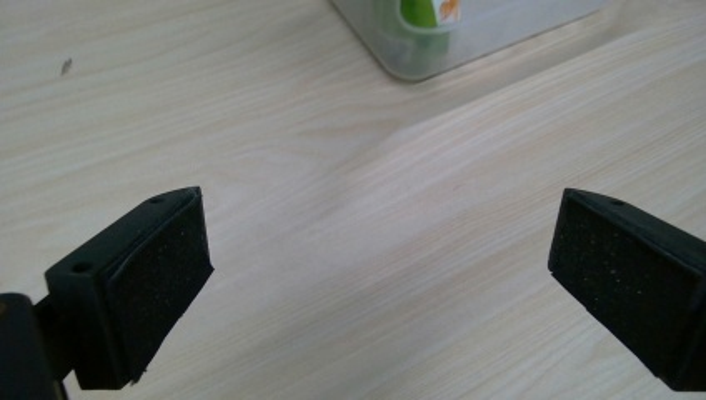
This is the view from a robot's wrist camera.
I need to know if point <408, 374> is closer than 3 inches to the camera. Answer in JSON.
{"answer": false}

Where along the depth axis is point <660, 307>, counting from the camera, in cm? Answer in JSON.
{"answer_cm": 6.6}

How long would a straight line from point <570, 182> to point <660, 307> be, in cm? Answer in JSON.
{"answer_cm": 18.2}

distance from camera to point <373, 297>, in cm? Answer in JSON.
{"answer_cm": 19.0}

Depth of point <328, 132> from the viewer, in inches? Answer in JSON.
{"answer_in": 9.3}

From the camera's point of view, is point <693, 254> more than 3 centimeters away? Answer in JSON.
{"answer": true}

